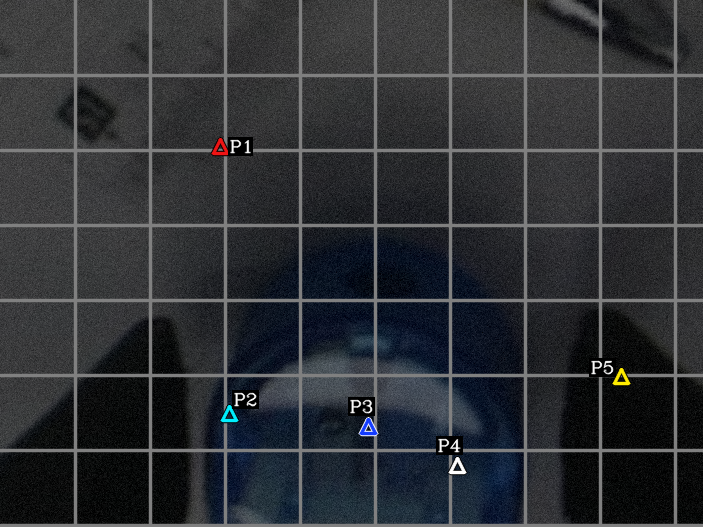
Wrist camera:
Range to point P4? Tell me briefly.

That's 11.8 centimeters.

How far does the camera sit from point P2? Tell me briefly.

Close to 11.7 centimeters.

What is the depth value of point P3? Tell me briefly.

Roughly 11.6 centimeters from the viewpoint.

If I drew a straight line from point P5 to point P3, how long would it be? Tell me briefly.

Looks like 3.0 centimeters.

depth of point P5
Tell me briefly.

Its depth is about 10.1 centimeters.

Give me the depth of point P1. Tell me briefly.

I'd say 12.0 centimeters.

